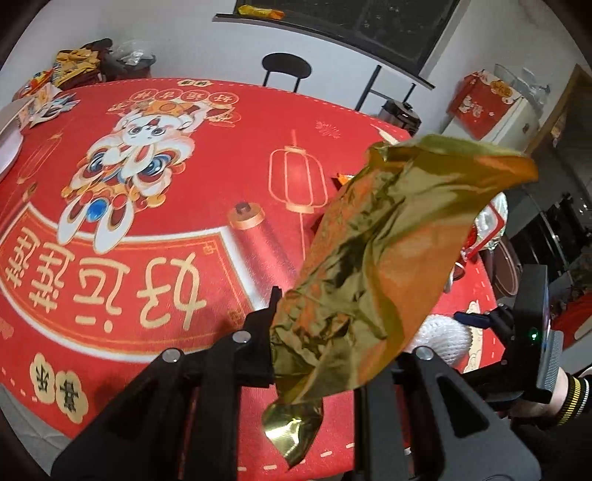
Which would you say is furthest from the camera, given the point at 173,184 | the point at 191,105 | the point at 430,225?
the point at 191,105

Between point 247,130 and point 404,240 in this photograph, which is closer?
point 404,240

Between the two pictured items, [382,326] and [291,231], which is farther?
[291,231]

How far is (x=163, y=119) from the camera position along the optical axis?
1.146 feet

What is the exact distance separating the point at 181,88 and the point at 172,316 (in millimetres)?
555

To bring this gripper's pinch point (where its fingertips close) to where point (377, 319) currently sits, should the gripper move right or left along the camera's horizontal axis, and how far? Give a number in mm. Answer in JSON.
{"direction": "right", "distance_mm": 21}

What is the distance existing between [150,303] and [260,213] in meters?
0.171

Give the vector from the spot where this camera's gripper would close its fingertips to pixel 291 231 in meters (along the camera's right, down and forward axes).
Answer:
(-0.005, -0.042, 0.155)

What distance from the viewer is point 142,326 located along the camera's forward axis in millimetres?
169

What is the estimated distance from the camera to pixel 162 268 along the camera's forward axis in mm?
209

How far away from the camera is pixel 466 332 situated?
19.5 centimetres

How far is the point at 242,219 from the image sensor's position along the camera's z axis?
27.3cm

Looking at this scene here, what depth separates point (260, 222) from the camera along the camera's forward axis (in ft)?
0.913

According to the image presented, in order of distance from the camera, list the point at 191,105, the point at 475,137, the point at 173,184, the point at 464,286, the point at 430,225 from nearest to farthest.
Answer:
1. the point at 430,225
2. the point at 173,184
3. the point at 464,286
4. the point at 191,105
5. the point at 475,137

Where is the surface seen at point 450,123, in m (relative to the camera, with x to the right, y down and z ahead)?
(1.274, -0.940, 1.386)

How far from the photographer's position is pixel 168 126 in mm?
340

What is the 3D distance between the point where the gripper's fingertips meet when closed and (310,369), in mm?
70

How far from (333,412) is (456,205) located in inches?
8.70

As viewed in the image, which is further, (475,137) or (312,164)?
(475,137)

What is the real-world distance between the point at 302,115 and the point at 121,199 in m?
0.427

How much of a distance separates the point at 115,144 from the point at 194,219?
0.243m

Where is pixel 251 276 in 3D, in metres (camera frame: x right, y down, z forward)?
(-0.047, 0.041, 0.236)

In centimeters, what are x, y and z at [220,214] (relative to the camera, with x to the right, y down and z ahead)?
(-9.2, -2.8, 26.8)

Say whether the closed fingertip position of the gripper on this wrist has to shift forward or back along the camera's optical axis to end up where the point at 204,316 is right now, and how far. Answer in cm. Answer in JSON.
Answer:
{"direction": "forward", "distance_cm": 6.6}

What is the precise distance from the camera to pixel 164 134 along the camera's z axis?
324 mm

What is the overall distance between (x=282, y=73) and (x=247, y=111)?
3.290ft

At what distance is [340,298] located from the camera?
6.1 cm
